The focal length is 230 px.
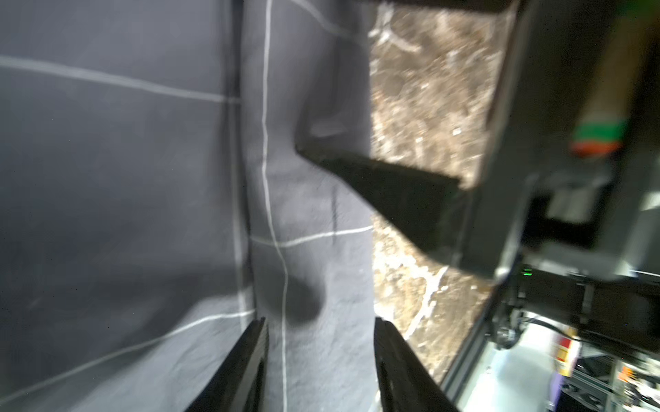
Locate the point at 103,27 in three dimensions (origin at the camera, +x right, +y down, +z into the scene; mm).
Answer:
(-74, -54, 77)

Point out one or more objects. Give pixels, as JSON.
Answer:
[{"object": "thick roll", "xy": [314, 221]}]

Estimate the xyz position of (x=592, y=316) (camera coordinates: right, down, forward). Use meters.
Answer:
(0.352, 0.142, 0.304)

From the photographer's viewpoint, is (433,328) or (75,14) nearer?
(75,14)

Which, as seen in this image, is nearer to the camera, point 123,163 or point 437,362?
point 123,163

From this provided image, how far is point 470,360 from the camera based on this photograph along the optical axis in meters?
0.31

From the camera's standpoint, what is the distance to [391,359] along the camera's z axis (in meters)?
0.07

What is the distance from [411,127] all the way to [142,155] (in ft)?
0.60

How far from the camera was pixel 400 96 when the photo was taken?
0.611ft

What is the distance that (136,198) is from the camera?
0.09 meters

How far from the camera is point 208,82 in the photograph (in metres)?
0.10

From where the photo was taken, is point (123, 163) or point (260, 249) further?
point (260, 249)

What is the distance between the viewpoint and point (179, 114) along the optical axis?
9.2 cm

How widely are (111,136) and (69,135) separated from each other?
0.033 ft

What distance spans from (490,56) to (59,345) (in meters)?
0.41

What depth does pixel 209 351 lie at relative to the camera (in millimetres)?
118

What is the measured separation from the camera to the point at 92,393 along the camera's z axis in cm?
9.2
